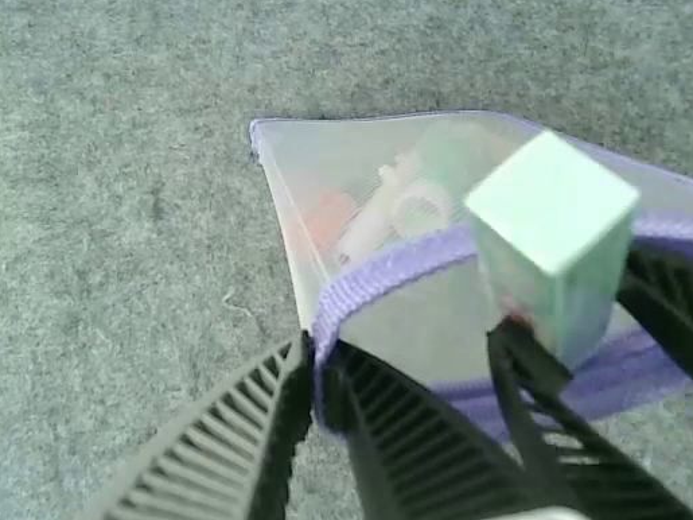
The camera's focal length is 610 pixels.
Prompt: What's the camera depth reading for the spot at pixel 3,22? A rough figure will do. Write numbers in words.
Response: Thirty-two centimetres.

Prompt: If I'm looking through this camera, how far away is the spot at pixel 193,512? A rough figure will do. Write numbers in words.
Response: Eight centimetres.

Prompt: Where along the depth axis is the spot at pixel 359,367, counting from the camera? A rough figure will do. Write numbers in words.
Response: Twelve centimetres.

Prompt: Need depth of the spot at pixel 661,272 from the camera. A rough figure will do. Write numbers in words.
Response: Twelve centimetres.

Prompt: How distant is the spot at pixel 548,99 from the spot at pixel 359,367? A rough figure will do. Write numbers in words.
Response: Twenty-five centimetres.

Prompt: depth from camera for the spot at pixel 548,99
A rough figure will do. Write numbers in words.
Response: Thirty-two centimetres.

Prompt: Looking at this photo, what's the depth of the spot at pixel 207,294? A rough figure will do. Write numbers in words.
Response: Thirty centimetres.

